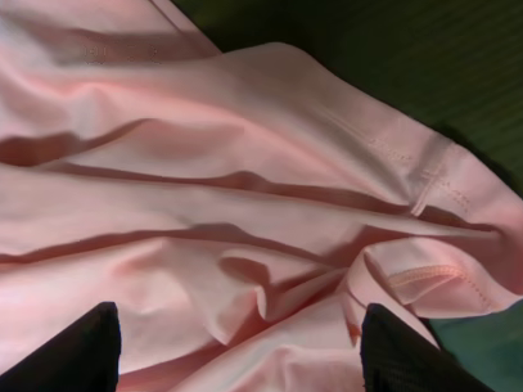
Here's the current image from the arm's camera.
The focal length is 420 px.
**If the hand keeps moving straight where it points, how far until the fingertips are level with the pink fabric at [213, 193]?**
About 94 millimeters.

**Is the pointing axis of your fingers within 40 millimeters of the pink fabric at [213, 193]?**
Yes.

